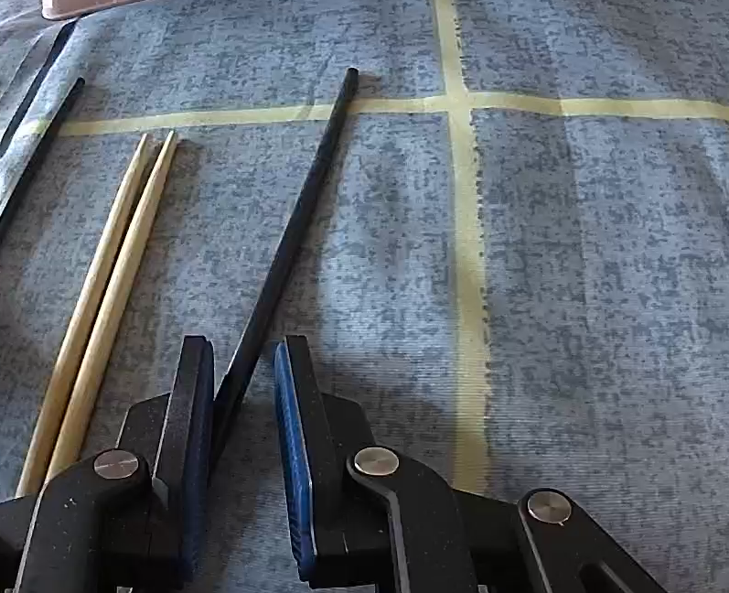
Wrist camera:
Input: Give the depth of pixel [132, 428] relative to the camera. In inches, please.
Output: 3.7 in
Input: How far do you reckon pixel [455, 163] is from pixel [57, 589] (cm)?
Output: 13.7 cm
